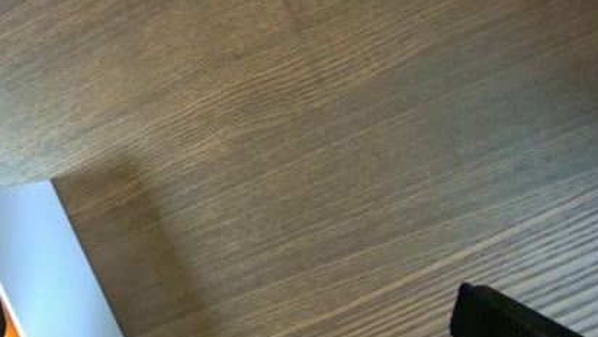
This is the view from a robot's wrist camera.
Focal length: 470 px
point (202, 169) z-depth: 0.302 meters
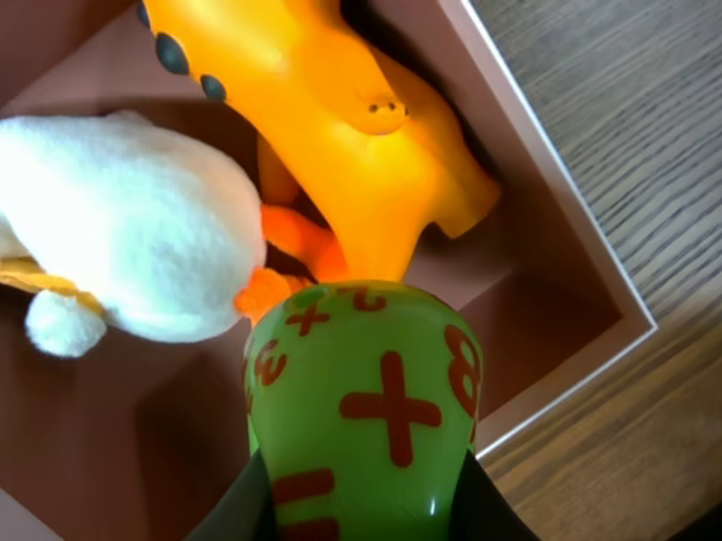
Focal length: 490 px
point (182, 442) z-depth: 0.236 meters
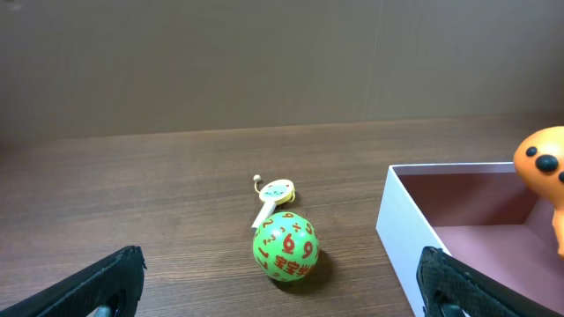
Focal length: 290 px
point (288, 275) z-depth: 0.265 meters
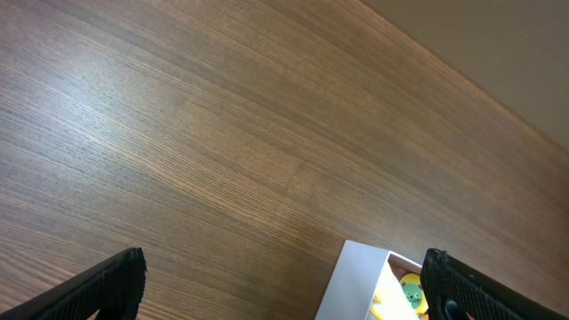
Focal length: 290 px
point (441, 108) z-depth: 0.480 meters
